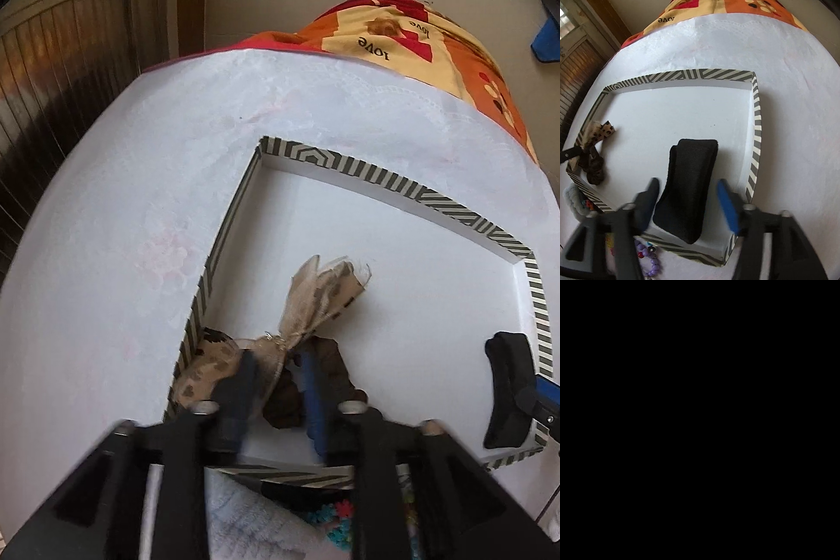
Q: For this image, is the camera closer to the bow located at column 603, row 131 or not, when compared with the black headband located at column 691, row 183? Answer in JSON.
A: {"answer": false}
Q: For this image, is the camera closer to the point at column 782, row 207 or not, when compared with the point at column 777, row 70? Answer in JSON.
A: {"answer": true}
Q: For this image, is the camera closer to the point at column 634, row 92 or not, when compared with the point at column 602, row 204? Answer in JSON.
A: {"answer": false}
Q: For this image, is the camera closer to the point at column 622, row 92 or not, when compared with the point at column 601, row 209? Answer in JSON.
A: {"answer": false}
